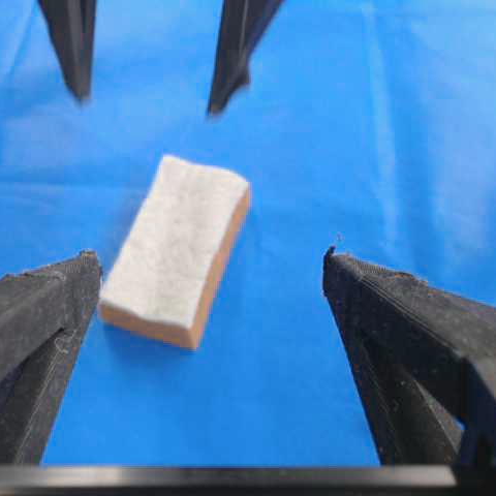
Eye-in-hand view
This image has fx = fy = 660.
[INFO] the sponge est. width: 0.060 m
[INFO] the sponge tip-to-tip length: 0.106 m
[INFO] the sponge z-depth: 0.364 m
